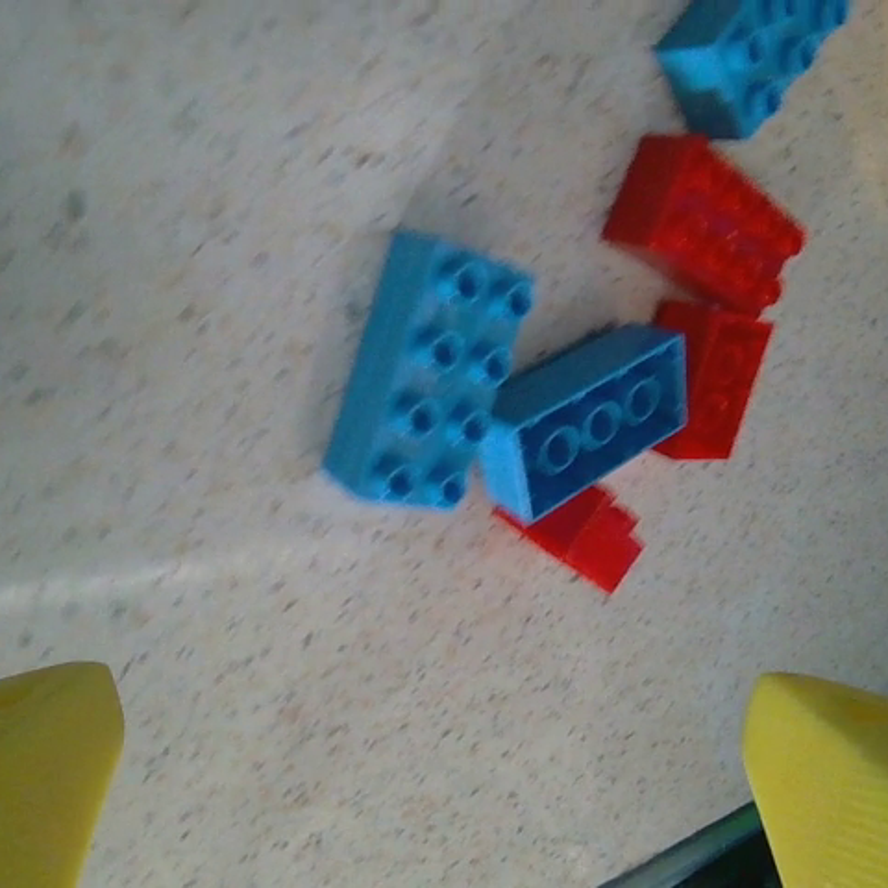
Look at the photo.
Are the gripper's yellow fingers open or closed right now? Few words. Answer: Open, spread wide apart
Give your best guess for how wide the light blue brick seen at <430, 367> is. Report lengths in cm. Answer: 3.5 cm
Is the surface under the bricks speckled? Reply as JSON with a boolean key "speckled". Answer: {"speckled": true}
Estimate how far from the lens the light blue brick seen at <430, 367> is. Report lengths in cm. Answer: 16.3 cm
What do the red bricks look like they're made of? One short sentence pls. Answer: They look like they're made of hard, shiny plastic.
